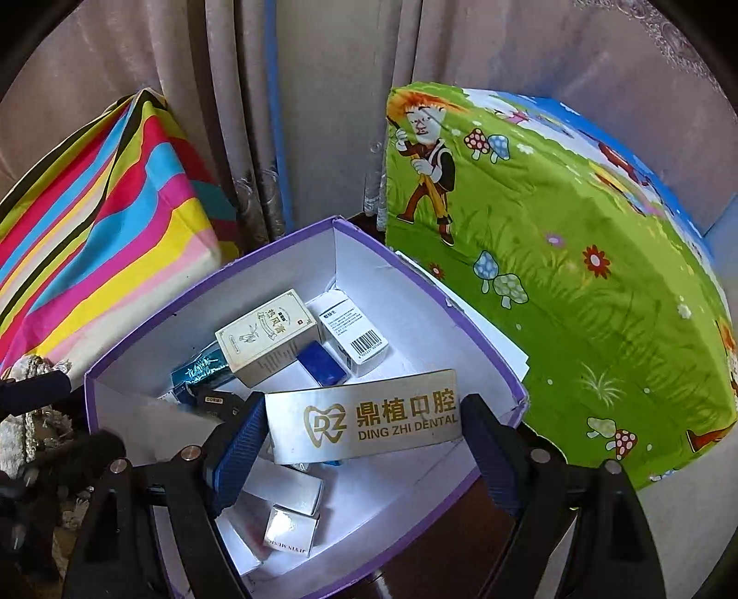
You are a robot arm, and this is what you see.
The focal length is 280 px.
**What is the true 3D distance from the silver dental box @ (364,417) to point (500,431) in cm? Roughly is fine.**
A straight line from the silver dental box @ (364,417) to point (500,431) would be 5 centimetres long.

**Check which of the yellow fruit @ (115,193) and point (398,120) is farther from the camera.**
I don't see any yellow fruit in this image.

